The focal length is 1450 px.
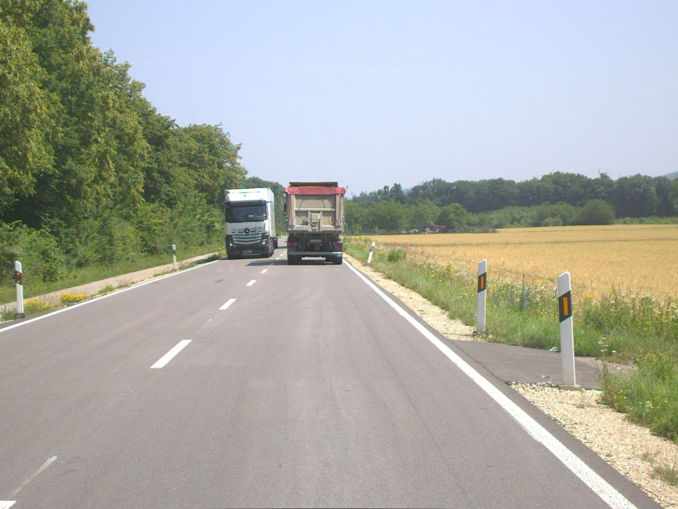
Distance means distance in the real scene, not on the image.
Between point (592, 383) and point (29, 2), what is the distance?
36481 mm

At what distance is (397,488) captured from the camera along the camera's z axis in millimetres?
8581

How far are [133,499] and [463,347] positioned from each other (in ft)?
35.3

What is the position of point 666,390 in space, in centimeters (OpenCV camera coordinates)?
(284, 117, 1263)

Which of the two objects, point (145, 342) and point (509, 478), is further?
point (145, 342)

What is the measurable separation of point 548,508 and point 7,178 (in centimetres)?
4164

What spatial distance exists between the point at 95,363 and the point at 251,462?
24.7 ft

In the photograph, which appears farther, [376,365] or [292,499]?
[376,365]

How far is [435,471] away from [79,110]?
170ft

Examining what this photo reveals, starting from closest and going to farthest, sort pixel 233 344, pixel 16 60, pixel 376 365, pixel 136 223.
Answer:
pixel 376 365
pixel 233 344
pixel 16 60
pixel 136 223

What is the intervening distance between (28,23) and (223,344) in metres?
32.3

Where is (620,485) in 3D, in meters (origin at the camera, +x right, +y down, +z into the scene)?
(1.69, 1.38, 8.76)

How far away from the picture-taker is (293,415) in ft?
39.1

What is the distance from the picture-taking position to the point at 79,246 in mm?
63485

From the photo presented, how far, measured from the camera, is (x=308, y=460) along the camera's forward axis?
31.5 feet

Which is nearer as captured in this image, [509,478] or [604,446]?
[509,478]

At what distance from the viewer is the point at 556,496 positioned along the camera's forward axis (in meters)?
8.38

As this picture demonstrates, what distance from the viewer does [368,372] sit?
15.5 metres

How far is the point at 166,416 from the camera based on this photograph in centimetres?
1181

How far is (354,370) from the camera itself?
15.8 m

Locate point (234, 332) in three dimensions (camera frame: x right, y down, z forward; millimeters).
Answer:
(-1514, 1130, 21094)

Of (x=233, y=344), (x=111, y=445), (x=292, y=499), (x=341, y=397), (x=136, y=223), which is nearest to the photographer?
(x=292, y=499)

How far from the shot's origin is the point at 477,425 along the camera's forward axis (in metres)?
11.4
